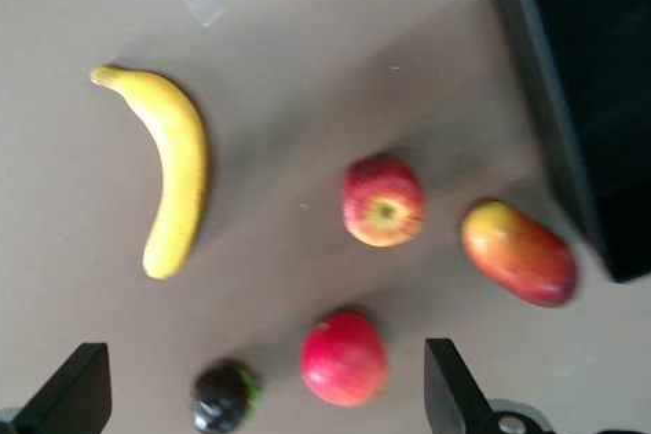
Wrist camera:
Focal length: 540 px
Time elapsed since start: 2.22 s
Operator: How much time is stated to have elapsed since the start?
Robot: The stated elapsed time is 2.22 seconds.
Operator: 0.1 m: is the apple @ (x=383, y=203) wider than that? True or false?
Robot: False.
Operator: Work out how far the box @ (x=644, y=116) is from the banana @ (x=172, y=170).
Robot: Roughly 0.395 m.
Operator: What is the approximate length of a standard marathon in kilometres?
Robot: Approximately 42.2 kilometres
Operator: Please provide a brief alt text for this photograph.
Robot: Several pieces of produce lie scattered on a plain surface beside a black container, as viewed from a robotic gripper.
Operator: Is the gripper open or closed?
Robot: The gripper is open, with its two jaws set well apart.
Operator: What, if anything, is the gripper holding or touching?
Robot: The gripper does not appear to be holding or touching anything.
